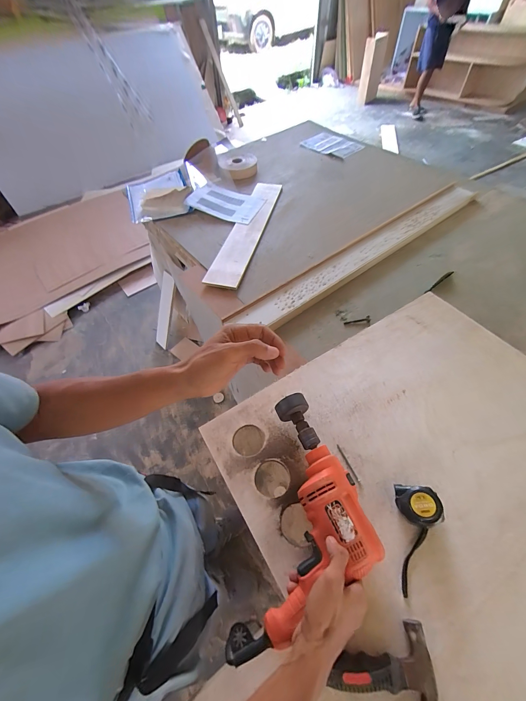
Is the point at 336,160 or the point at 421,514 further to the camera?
the point at 336,160

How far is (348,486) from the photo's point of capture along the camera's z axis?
1.474 feet

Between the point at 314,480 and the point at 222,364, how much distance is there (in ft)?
0.842

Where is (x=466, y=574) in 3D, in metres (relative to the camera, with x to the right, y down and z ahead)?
(0.307, 0.339, 0.427)

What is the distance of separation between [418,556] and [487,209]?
1211 millimetres

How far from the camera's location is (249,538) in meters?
1.132

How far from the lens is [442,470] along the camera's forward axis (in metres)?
0.512

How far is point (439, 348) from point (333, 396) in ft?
0.925

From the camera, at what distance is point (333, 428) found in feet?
1.879

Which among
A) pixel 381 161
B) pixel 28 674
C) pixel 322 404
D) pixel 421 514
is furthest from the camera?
pixel 381 161

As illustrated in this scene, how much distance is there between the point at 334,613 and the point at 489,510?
32.8 cm

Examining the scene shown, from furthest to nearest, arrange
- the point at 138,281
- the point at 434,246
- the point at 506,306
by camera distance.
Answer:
the point at 138,281
the point at 434,246
the point at 506,306

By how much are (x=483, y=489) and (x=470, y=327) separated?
378mm

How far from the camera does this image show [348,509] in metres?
0.424

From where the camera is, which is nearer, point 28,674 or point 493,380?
point 28,674

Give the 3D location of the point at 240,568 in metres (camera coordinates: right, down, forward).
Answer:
(-0.084, 0.828, 1.072)

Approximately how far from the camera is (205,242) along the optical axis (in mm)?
1075

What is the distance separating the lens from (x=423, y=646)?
369 millimetres

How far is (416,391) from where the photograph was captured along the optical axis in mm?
600

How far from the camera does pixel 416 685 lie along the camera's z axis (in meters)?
0.352

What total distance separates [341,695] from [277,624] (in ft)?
0.440

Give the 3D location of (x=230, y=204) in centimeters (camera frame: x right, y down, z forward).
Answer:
(-13.4, -60.8, 117.5)
